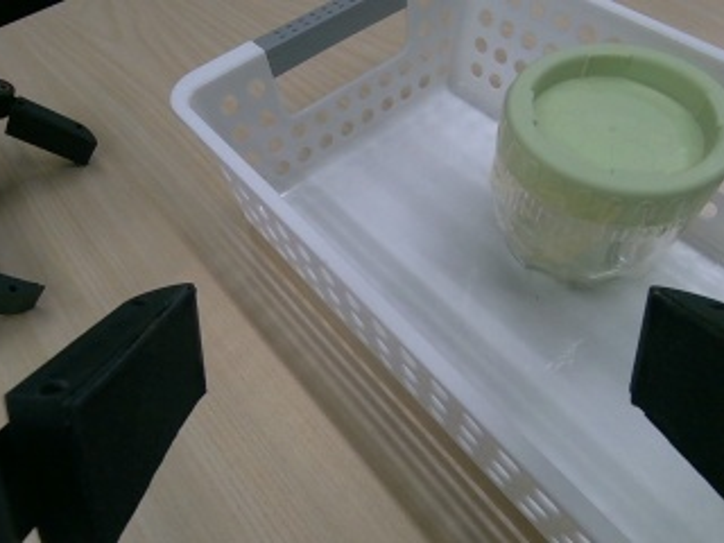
is the grey handle at pixel (329, 28) closer than 90 mm to the camera
Yes or no?
Answer: no
Tell me the distance from the viewpoint to the pale green lid at pixel (616, 121).
Answer: 179 mm
Work out how far the pale green lid at pixel (616, 121) is from the grey handle at pixel (329, 28).
Answer: 126 mm
